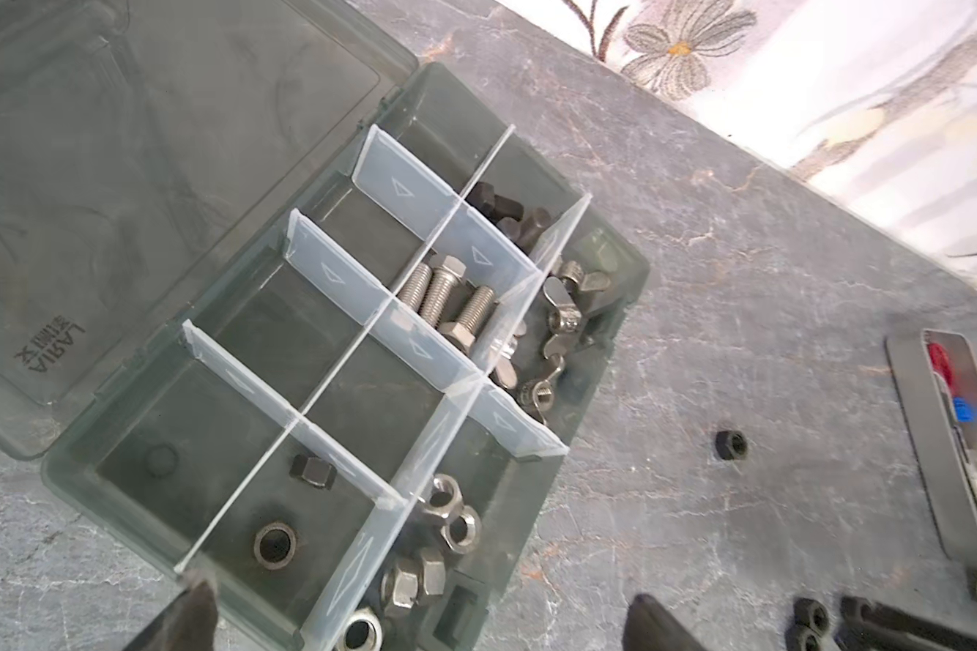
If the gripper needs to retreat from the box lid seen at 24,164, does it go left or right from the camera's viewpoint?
right
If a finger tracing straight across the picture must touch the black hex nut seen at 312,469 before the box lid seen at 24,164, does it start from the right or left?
right
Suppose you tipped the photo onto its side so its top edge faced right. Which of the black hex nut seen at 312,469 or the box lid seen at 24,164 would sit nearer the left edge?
the black hex nut
